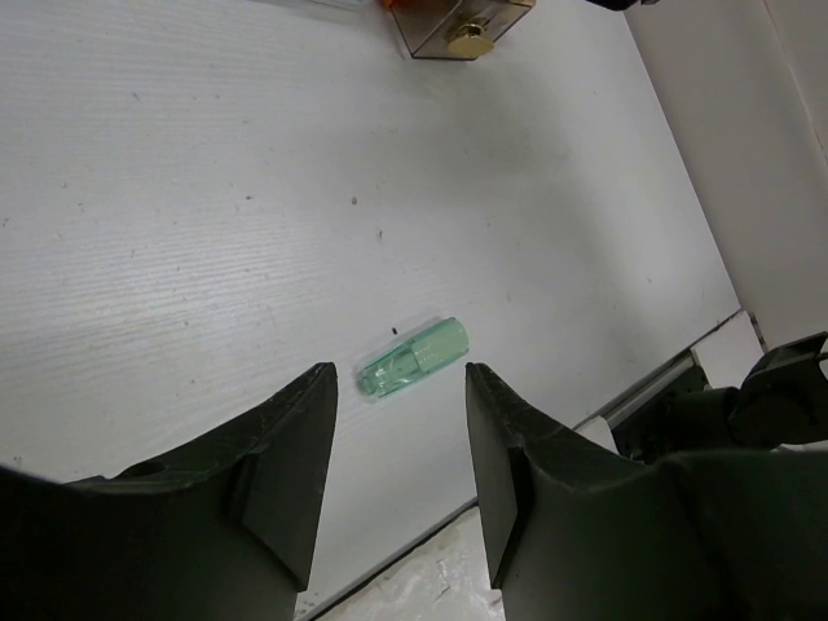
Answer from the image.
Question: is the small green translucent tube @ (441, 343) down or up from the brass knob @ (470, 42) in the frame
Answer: down

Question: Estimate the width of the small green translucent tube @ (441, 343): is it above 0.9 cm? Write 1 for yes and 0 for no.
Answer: 1

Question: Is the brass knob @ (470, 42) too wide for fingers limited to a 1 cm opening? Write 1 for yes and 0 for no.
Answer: 1

